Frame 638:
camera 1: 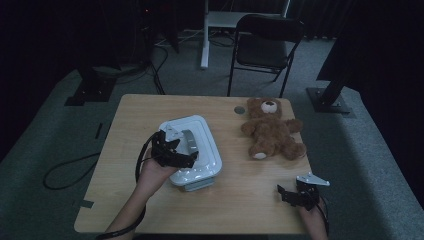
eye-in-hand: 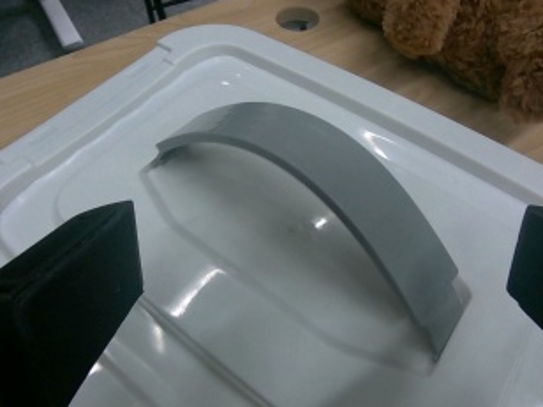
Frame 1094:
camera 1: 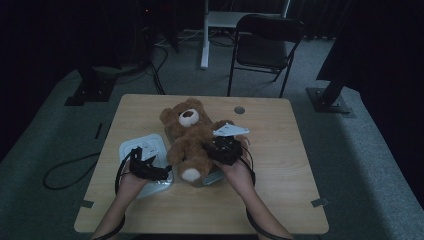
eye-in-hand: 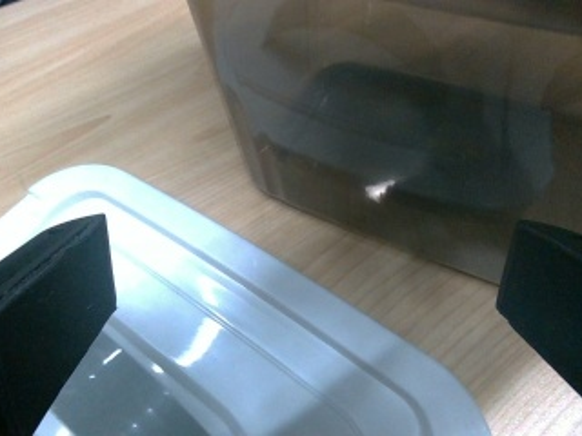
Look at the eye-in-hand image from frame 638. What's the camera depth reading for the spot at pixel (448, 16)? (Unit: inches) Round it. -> 11
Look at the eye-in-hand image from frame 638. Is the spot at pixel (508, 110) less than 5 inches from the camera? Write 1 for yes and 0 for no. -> 0
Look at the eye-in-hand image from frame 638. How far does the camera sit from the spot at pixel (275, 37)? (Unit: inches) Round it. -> 16
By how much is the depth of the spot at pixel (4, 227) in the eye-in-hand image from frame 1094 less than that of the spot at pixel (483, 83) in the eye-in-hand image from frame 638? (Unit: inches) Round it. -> 5
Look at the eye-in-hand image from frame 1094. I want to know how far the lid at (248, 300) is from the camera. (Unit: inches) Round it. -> 7
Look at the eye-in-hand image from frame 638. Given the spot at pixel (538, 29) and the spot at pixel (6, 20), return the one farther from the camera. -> spot at pixel (6, 20)
